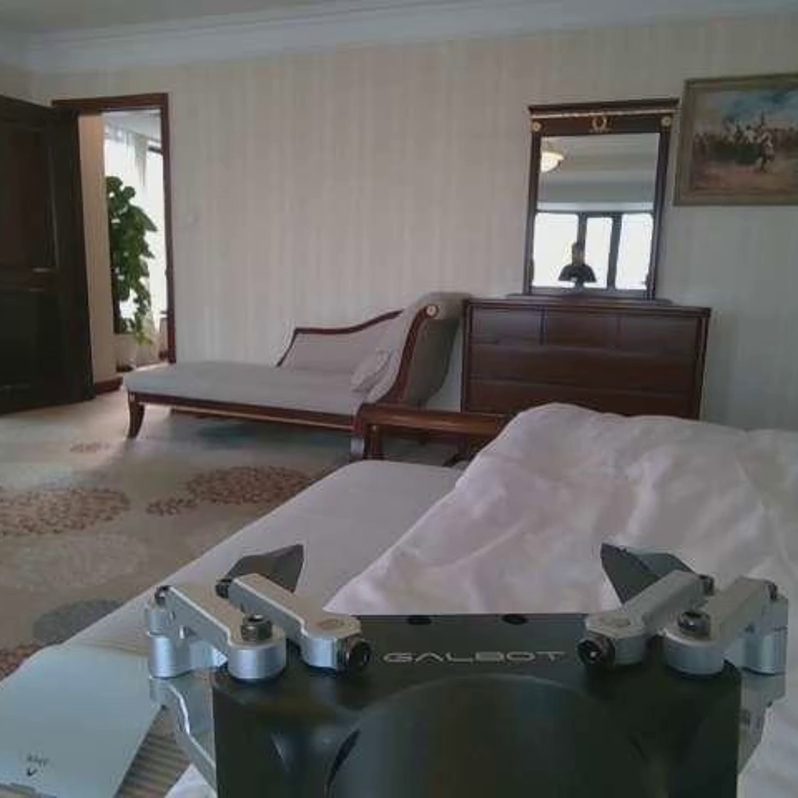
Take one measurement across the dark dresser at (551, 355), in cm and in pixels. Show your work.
Actual span ≈ 113.6 cm
Endpoints: (465, 353), (704, 359)
Span in pixels = √((704 − 465)² + (359 − 353)²) = 239 px
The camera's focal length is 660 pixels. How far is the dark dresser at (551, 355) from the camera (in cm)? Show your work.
Depth = focal length × actual span / span in pixels = 660 × 113.6 / 239 = 313.7 cm
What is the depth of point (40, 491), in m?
2.826
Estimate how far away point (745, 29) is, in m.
3.168
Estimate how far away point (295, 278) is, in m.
4.090
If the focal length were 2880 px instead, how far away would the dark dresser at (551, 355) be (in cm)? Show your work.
Depth = focal length × actual span / span in pixels = 2880 × 113.6 / 239 = 1368.9 cm
